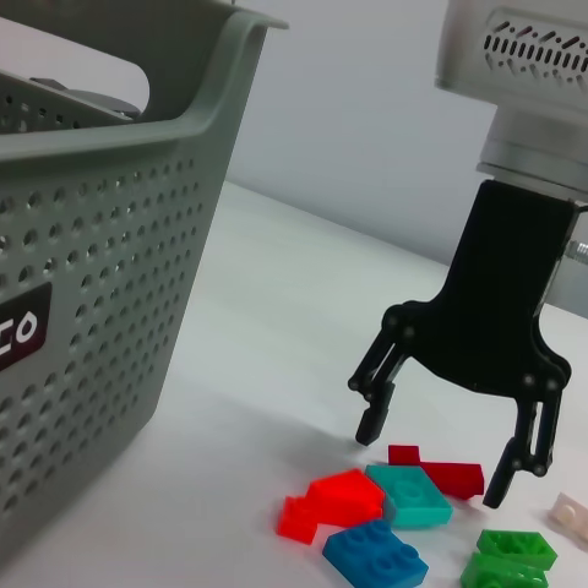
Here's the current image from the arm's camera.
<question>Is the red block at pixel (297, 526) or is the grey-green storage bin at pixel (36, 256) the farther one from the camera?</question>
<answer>red block</answer>
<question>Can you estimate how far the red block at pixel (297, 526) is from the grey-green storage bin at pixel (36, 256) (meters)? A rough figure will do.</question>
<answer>0.18</answer>
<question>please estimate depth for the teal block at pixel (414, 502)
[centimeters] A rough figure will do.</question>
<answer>34</answer>
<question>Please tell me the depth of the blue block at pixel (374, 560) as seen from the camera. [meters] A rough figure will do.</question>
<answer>0.30</answer>
